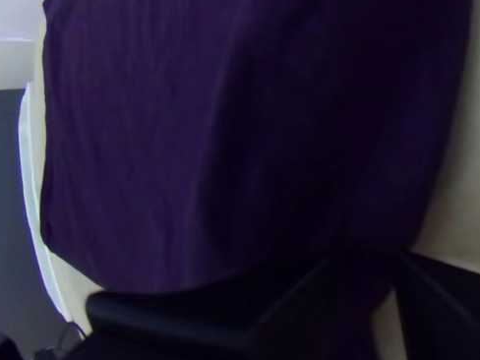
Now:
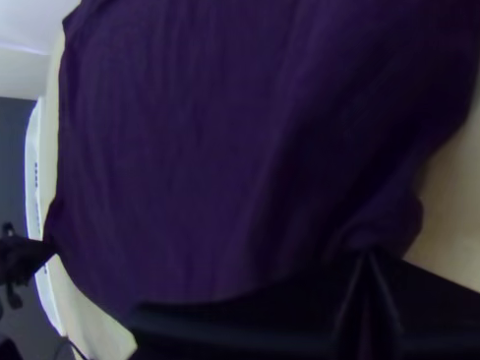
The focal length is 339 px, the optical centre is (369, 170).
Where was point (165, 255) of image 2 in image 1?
[150, 224]
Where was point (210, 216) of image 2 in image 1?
[188, 178]
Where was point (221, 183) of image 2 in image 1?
[197, 141]
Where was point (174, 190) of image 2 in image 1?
[153, 154]
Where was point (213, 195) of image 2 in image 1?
[191, 155]
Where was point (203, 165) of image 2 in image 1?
[178, 125]
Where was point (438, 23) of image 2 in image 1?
out of view
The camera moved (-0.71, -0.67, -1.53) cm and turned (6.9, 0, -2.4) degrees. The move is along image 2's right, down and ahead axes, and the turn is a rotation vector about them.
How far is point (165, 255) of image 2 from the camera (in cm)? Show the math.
In image 1: (150, 224)
Lens distortion: too large to triangulate
Estimated depth ≈ 20.2 cm
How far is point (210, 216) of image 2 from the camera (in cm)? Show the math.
In image 1: (188, 178)
Lens distortion: too large to triangulate
Estimated depth ≈ 18.3 cm
